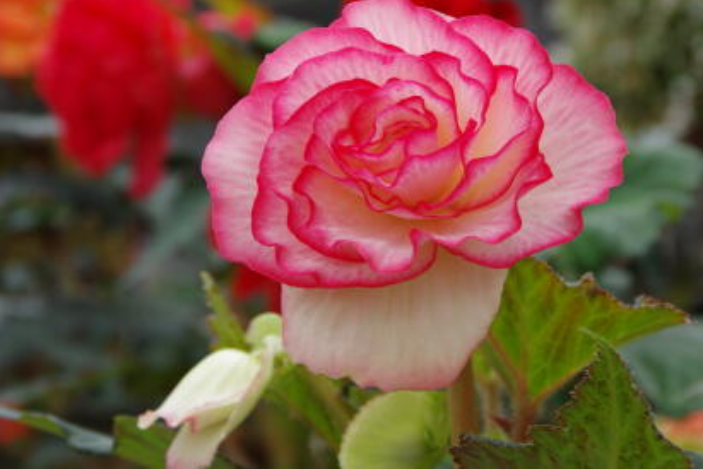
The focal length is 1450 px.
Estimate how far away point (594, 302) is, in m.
0.443
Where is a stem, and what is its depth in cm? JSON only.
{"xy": [464, 404], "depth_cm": 43.6}
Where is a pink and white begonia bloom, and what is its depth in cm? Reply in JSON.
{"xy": [406, 182], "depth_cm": 39.5}
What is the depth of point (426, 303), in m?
0.391
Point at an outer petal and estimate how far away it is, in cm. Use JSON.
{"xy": [395, 326], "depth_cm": 38.9}
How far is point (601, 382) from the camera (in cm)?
40.3
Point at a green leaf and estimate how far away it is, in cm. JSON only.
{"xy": [558, 327], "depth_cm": 45.1}
